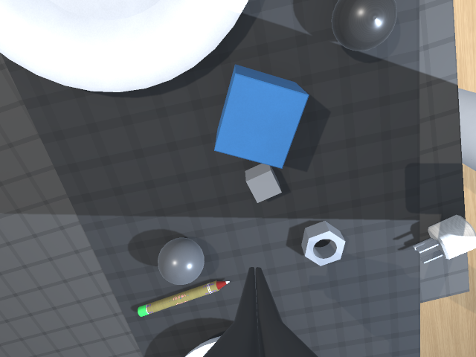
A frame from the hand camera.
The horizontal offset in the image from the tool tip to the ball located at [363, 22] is 6.5 cm to the right.
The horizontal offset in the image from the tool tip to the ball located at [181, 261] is 5.6 cm to the left.
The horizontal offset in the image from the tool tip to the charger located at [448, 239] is 16.6 cm to the right.
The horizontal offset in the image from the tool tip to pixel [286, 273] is 3.7 cm to the right.
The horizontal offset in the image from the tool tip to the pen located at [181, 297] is 6.5 cm to the left.
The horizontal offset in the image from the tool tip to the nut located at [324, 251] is 6.8 cm to the right.
